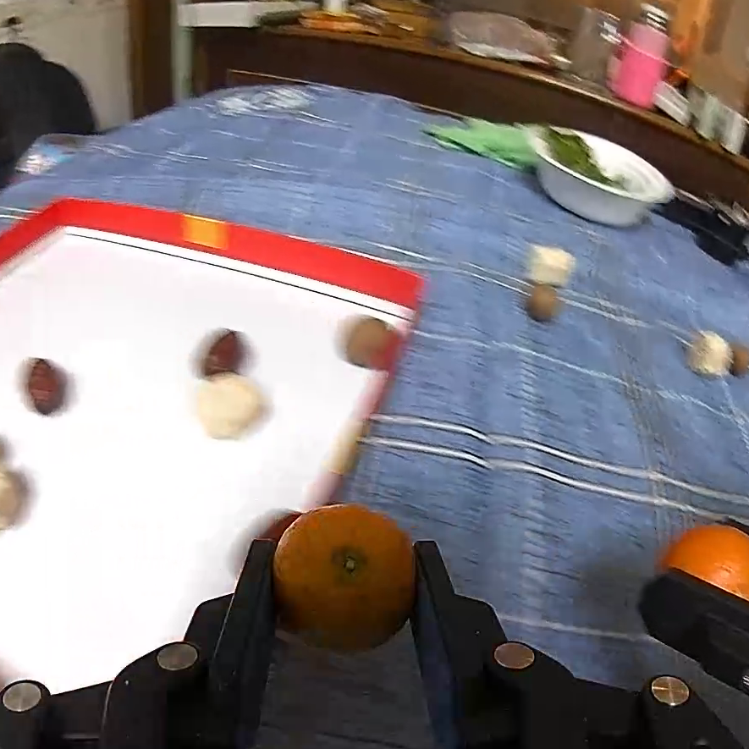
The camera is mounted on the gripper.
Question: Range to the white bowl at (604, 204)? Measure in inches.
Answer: approx. 15.8in

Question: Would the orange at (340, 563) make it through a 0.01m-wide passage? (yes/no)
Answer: no

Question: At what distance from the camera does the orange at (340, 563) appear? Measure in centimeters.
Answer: approx. 9.9cm

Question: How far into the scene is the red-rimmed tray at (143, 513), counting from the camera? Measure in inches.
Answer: approx. 7.2in

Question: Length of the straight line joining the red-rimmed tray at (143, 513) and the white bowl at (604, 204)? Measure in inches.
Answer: approx. 17.8in

